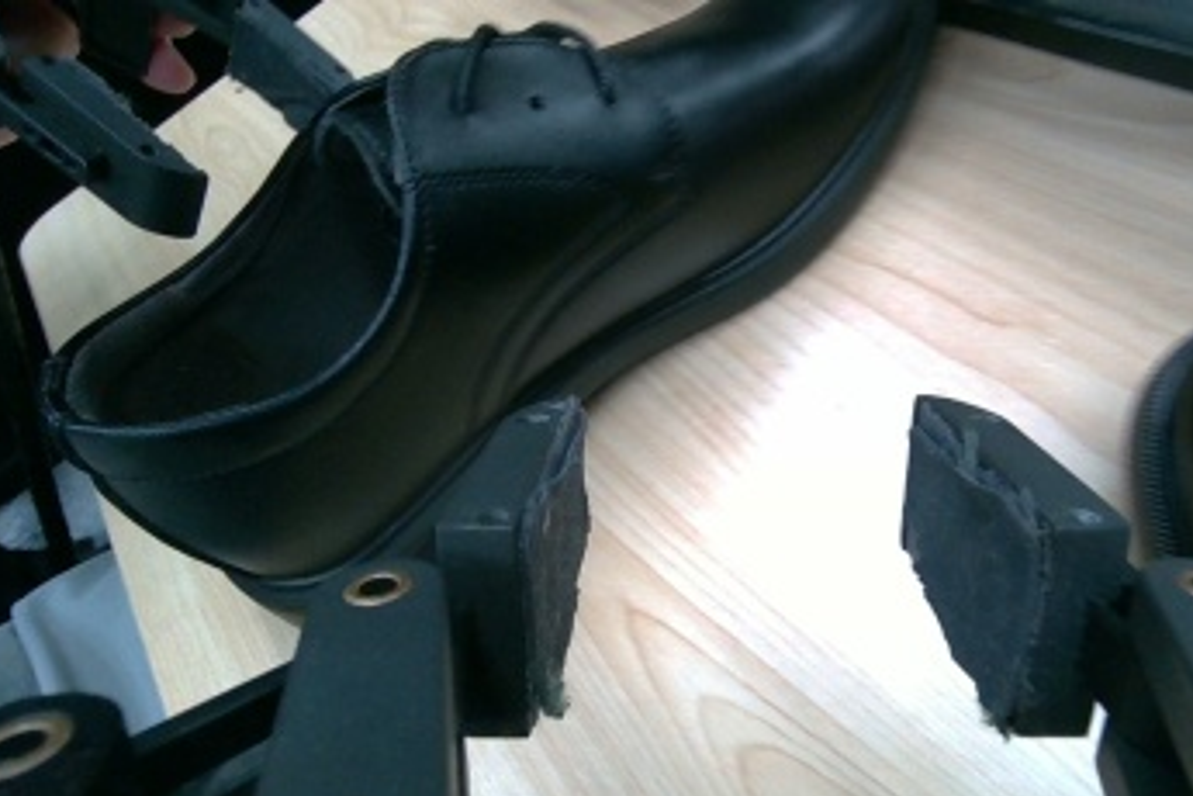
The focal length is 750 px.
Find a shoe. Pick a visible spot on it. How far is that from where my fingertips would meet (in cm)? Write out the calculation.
Where the fingertips would meet: pixel (745, 458), depth ~ 11.2 cm
Shoe: pixel (544, 199), depth ~ 17.2 cm
Forward = object depth - fingertip depth = 17.2 - 11.2 = 6.0 cm
Right of the fingertips ~ -4.1 cm
Down from the fingertips ~ -5.6 cm
Total distance = sqrt(forward**2 + right**2 + down**2) = sqrt(6.0**2 + (-4.1)**2 + (-5.6)**2) = 9.2 cm
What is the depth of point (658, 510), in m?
0.213
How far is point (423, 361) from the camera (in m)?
0.168
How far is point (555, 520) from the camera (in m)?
0.081
